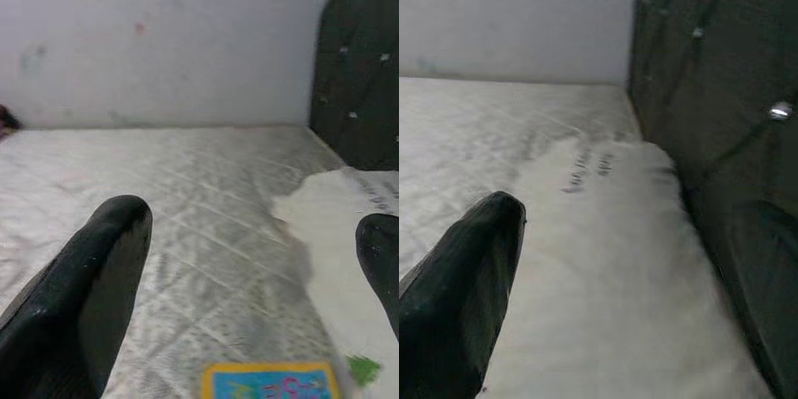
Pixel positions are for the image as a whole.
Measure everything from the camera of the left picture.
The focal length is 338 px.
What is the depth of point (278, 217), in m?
0.759
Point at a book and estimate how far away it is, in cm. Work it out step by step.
Position in the image: (271, 383)
Opposite edges: (201, 380), (336, 380)
Size in pixels = 336 − 201 = 135 px
Physical size ≈ 19.1 cm
Depth = focal length × physical size / size in pixels = 338 × 19.1 / 135 = 47.8 cm
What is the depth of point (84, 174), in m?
1.046
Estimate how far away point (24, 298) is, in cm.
6.0
